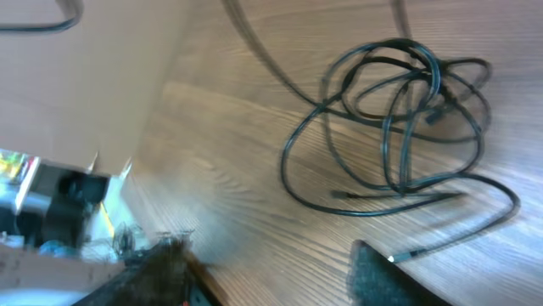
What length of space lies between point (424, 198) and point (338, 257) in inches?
5.34

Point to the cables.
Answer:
(399, 119)

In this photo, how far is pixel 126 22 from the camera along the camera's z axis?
83.7 cm

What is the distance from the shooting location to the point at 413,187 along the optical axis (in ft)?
1.102

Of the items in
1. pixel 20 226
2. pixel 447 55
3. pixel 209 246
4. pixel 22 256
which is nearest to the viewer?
pixel 22 256

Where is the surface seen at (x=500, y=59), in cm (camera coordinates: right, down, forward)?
(26.4, -10.5, 31.3)

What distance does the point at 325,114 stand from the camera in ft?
1.496

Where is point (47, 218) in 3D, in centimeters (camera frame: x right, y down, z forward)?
(-269.1, 80.2, 330.1)

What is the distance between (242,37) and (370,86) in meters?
0.402

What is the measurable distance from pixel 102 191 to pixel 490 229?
390.9 centimetres

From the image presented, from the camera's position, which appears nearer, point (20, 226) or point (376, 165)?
point (376, 165)

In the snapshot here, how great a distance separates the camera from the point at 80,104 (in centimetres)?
81.4

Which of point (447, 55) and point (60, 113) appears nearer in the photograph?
point (447, 55)

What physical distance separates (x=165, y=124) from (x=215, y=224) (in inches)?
16.64

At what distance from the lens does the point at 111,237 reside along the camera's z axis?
2.941 meters

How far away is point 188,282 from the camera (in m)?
0.531

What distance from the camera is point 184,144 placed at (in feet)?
2.420

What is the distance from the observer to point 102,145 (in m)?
0.881
